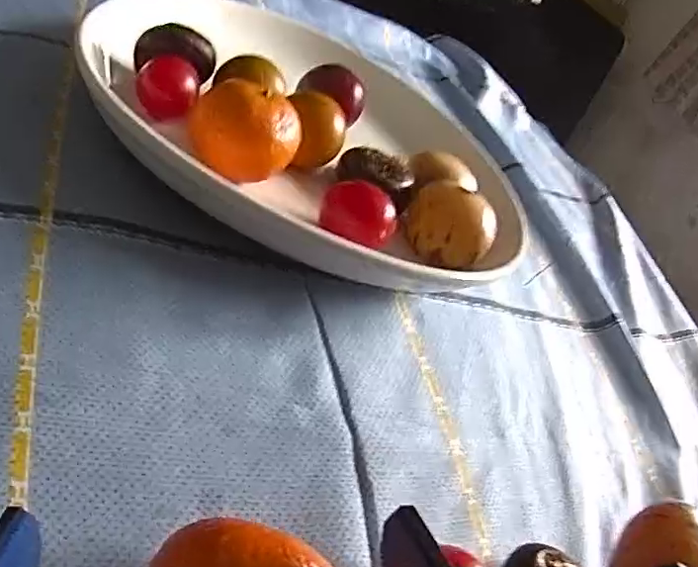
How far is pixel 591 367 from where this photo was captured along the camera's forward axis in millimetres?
349

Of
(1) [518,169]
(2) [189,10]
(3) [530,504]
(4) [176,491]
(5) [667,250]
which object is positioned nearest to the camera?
(4) [176,491]

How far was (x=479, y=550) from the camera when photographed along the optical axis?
0.200m

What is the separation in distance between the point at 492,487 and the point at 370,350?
73 mm

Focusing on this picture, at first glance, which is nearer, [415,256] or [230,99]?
[230,99]

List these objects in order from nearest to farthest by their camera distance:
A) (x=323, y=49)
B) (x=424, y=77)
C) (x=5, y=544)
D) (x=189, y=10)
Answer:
(x=5, y=544) < (x=189, y=10) < (x=323, y=49) < (x=424, y=77)

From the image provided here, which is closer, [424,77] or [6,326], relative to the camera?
[6,326]

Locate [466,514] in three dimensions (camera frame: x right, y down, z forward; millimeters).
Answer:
(45, 81, 209)

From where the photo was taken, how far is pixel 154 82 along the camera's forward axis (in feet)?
0.844

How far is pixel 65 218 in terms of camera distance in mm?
205

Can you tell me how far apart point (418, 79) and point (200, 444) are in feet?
1.655

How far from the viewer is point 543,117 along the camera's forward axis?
1.628 metres

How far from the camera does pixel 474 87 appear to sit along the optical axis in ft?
2.068

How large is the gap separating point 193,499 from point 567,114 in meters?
1.730

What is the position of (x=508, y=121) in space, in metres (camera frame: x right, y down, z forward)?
(0.174, -0.172, 0.619)

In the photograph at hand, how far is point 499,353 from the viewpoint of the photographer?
297 mm

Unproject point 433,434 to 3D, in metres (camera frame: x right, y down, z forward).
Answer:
(0.034, 0.057, 0.228)

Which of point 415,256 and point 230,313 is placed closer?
point 230,313

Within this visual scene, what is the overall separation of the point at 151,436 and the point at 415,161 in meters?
0.225

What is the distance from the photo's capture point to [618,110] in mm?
1608

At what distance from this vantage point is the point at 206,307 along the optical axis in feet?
0.691

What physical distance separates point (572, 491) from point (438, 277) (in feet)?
0.386
